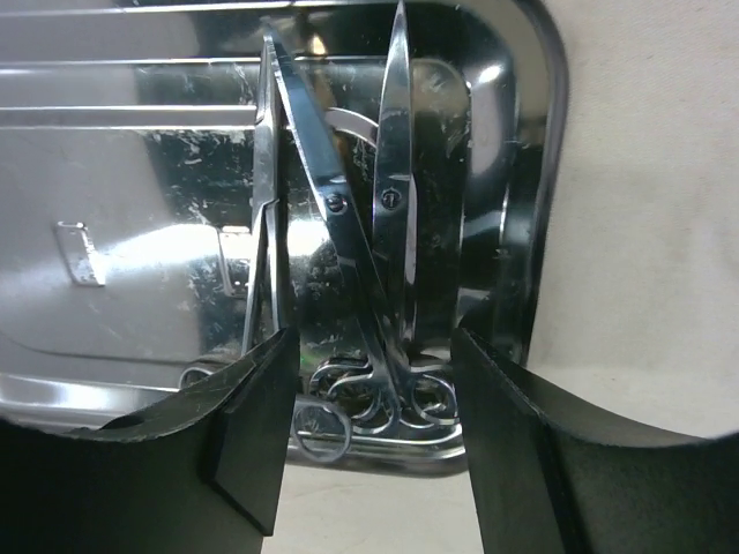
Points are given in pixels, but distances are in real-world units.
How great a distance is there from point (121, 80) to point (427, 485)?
0.178 m

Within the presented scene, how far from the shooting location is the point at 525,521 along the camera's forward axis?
0.251 ft

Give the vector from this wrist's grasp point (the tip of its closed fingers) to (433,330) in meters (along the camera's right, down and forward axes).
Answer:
(0.019, -0.003, 0.001)

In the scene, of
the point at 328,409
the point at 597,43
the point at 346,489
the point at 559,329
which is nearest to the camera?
the point at 597,43

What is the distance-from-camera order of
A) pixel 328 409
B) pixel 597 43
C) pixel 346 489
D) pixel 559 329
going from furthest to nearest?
1. pixel 346 489
2. pixel 328 409
3. pixel 559 329
4. pixel 597 43

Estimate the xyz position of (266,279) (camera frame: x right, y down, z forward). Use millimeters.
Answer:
(-37, -1, 149)

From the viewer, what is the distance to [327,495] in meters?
0.197

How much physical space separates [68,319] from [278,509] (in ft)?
0.395

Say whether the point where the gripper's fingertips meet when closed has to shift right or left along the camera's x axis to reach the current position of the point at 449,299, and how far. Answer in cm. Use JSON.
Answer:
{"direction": "right", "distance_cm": 2.4}

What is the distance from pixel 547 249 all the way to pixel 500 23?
6.1cm

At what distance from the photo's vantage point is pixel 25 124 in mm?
137

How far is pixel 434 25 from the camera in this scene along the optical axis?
11.1cm

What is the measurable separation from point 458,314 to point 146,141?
0.359 ft

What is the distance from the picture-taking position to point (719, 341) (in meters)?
0.139

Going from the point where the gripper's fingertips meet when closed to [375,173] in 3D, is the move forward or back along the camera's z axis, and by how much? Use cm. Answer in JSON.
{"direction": "back", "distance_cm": 2.2}

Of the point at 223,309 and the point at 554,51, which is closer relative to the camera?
the point at 554,51

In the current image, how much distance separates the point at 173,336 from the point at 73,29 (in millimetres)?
100

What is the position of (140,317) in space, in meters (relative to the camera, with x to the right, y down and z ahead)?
(-0.087, 0.012, 0.165)

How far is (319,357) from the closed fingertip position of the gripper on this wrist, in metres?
0.024

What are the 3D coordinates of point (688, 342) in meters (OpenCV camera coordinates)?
(0.097, 0.018, 0.140)

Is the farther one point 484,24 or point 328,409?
point 328,409

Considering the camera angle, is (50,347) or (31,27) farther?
(50,347)

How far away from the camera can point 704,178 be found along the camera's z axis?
0.118m

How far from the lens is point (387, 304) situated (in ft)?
0.470

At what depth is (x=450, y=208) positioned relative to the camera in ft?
0.432

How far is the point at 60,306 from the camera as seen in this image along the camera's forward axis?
16.8 centimetres

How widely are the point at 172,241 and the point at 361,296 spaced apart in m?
0.066
